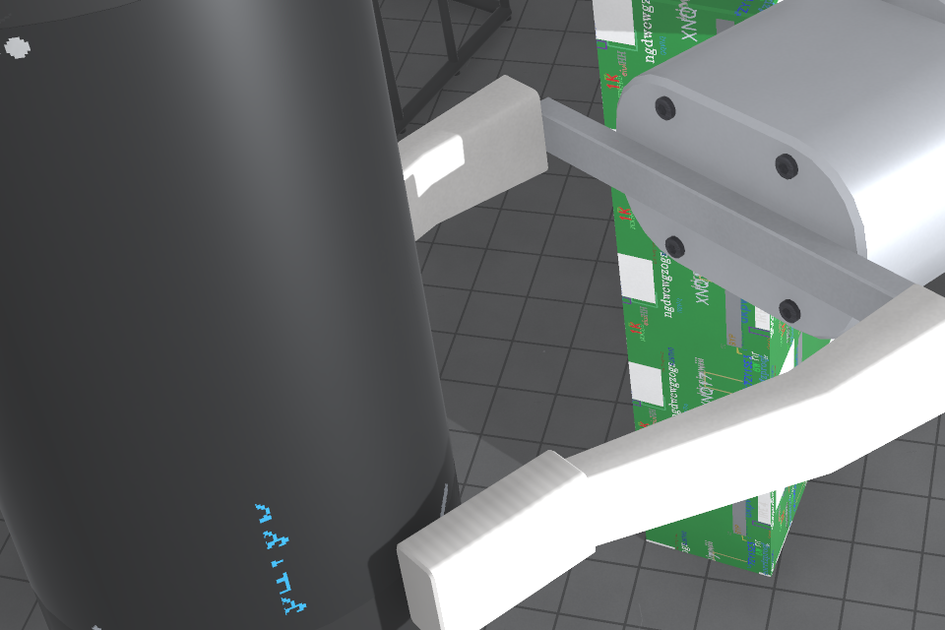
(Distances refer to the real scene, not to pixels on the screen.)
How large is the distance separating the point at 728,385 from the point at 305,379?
0.388 m

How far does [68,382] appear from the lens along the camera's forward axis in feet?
0.775

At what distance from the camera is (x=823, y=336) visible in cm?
34.4

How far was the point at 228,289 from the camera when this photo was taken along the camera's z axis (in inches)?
9.08

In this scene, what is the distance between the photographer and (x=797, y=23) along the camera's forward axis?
36.1 centimetres

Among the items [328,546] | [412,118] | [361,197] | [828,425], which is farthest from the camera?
[412,118]

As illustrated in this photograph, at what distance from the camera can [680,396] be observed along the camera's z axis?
0.631 m

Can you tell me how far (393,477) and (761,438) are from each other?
0.209ft

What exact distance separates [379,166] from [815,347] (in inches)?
17.72

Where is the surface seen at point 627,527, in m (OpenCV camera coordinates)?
(0.026, 0.036, 0.287)

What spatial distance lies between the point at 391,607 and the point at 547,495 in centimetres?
3.2

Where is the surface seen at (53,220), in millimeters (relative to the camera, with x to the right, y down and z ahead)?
(-54, -12, 219)

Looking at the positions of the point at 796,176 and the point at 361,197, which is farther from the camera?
the point at 796,176

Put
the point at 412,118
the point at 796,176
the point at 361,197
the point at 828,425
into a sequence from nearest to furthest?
the point at 361,197 → the point at 828,425 → the point at 796,176 → the point at 412,118

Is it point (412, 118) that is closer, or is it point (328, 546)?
point (328, 546)

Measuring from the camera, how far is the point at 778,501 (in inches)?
26.46

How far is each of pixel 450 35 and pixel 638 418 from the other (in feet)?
1.078

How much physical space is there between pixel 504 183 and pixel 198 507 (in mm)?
152

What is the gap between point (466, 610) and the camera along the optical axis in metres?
0.273

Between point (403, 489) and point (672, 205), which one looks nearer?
point (403, 489)

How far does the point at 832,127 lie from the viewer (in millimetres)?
327

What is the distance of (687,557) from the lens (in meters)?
0.709

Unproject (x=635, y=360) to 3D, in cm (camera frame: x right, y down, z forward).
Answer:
(6.0, 1.7, 62.7)
